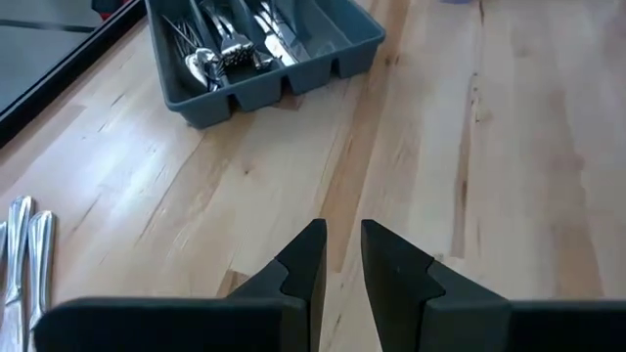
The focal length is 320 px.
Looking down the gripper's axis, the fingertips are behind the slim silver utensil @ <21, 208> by 6.8 in.
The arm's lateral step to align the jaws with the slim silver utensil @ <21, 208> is 11.5 in to the left.
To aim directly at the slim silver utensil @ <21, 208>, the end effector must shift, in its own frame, down.
